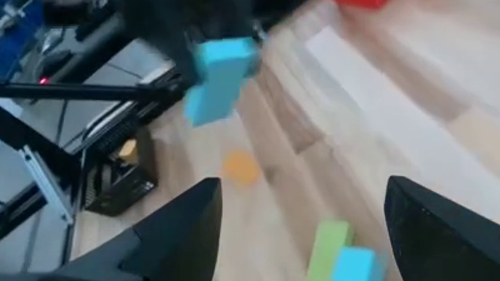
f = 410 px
1. How much does the wrist need to advance for the fingertips to be even with the cyan cube at <358, 274>?
146 mm
2. How much does the wrist need to advance for the fingertips to be even with the orange block at <241, 169>?
345 mm
3. How much does the wrist need to advance for the fingertips to be even with the green block at <333, 234>?
198 mm
4. Say whether the arm needs to shift left or right to align with the cyan cube at <358, 274>.
right
5. For the gripper to line up with the green block at <333, 234>, what vertical move in the gripper frame is needed?
down 153 mm
6. left or right to line up w/ the green block at <333, 234>?
right
7. Looking at the image, does the orange block at <241, 169> sit to the right of the end effector? Answer yes or no.
no
